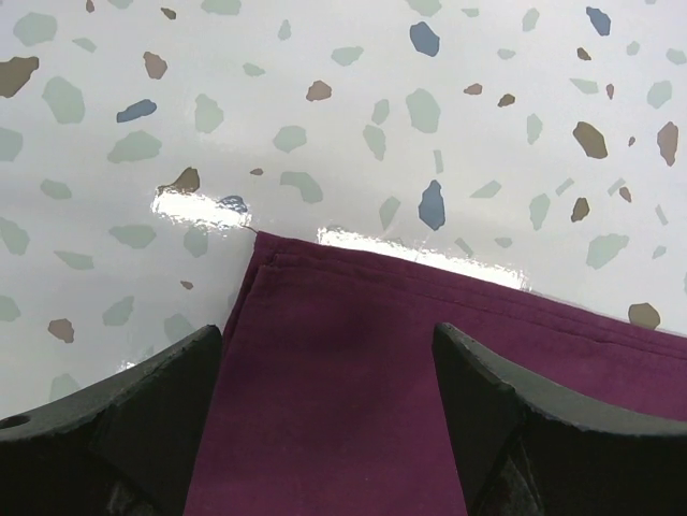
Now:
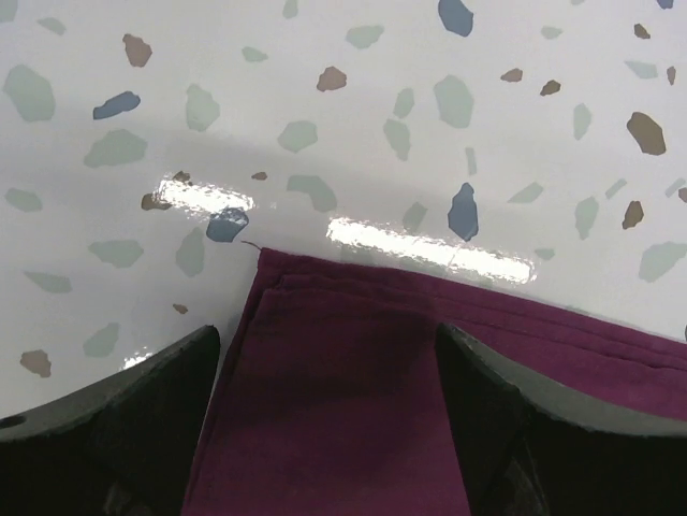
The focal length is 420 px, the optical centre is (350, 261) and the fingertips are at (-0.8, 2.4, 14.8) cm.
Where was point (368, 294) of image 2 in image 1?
[349, 273]
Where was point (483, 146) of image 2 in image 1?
[449, 149]
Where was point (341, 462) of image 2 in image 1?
[326, 422]
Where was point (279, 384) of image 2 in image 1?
[271, 350]
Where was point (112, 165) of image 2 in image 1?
[131, 160]
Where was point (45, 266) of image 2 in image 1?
[72, 246]
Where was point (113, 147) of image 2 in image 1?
[132, 146]
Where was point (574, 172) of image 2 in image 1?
[528, 172]
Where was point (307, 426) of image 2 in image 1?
[295, 389]
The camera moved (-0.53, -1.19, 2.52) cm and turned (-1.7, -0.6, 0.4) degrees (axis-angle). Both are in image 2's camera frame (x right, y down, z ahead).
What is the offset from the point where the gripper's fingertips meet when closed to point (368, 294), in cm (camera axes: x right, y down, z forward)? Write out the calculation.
Same point in image 1: (349, 273)
Lens distortion: small
Corrected for the turn = (349, 273) rotated by (1.7, 0.6, -0.4) degrees = (353, 261)
Parallax in y = 261 - 294 = -33 px
Pixels from centre = 261 - 261 = 0 px
Depth = (focal length * move down - pixels from centre * move ahead) / parallax = (420 * (-1.19) - 0 * 2.52) / (-33) = (-499.8 - 0) / (-33) = -499.8 / (-33) = 15.1 cm
Right of the camera = (x - centre x) * depth / focal length = (368 - 350) * 15.1 / 420 = 0.6 cm
Down from the camera = (y - centre y) * depth / focal length = (294 - 261) * 15.1 / 420 = 1.2 cm
Offset = (right, down, depth) - fingertips = (0.6, 1.2, 15.1) - (-0.8, 2.4, 14.8) = (1.4, -1.2, 0.3) cm
Between the fingers? maybe
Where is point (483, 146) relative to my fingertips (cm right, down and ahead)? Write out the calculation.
Same point in image 1: (449, 149)
Lens distortion: small
Corrected for the turn = (449, 149) rotated by (1.7, 0.6, -0.4) degrees = (454, 135)
Parallax in x = 454 - 483 = -29 px
Pixels from centre = 454 - 350 = 104 px
Depth = (focal length * move right - pixels from centre * move ahead) / parallax = (420 * (-0.53) - 104 * 2.52) / (-29) = (-222.6 - 262.08) / (-29) = -484.68 / (-29) = 16.7 cm
Right of the camera = (x - centre x) * depth / focal length = (483 - 350) * 16.7 / 420 = 5.3 cm
Down from the camera = (y - centre y) * depth / focal length = (146 - 261) * 16.7 / 420 = -4.6 cm
Offset = (right, down, depth) - fingertips = (5.3, -4.6, 16.7) - (-0.8, 2.4, 14.8) = (6.1, -7.0, 1.9) cm
Between the fingers? no
